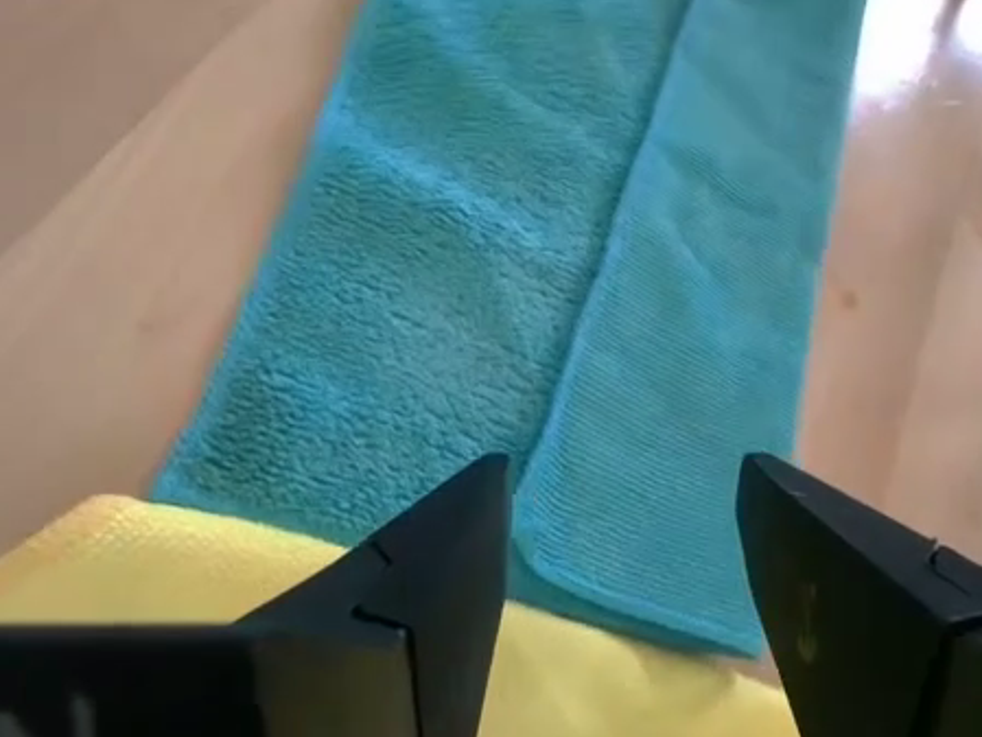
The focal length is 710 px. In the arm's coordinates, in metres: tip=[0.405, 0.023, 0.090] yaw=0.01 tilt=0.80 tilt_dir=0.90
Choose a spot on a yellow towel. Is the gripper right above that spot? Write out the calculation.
Yellow towel: pixel (136, 560)
Going straight down, the gripper lands at: (402, 515)
Gap right in the image ≈ -0.061 m
Gap up in the image ≈ -0.011 m
Image right, in the arm's axes = (cos(yaw), sin(yaw)) = (cos(0.01), sin(0.01)) = (1.000, 0.010)
Image up, in the arm's axes = (-sin(yaw), cos(yaw)) = (-0.010, 1.000)
Move = gap right × image right + gap up × image up = -0.061 × (1.000, 0.010) + (-0.011) × (-0.010, 1.000) = (-0.061, -0.012) m
New position = tip + move = (0.405, 0.023) + (-0.061, -0.012) = (0.344, 0.011) m
Distance to move = √((-0.061)² + (-0.012)²) = 0.062 m
Lined up (within 0.02 m)? 0.062 ≥ 0.02, so no
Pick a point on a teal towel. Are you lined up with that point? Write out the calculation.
Teal towel: pixel (534, 289)
Going straight down, the gripper lands at: (402, 515)
Gap right in the image ≈ 0.037 m
Gap up in the image ≈ 0.069 m
Image right, in the arm's axes = (cos(yaw), sin(yaw)) = (cos(0.01), sin(0.01)) = (1.000, 0.010)
Image up, in the arm's axes = (-sin(yaw), cos(yaw)) = (-0.010, 1.000)
Move = gap right × image right + gap up × image up = 0.037 × (1.000, 0.010) + 0.069 × (-0.010, 1.000) = (0.036, 0.069) m
New position = tip + move = (0.405, 0.023) + (0.036, 0.069) = (0.441, 0.092) m
Distance to move = √(0.036² + 0.069²) = 0.078 m
Lined up (within 0.02 m)? 0.078 ≥ 0.02, so no
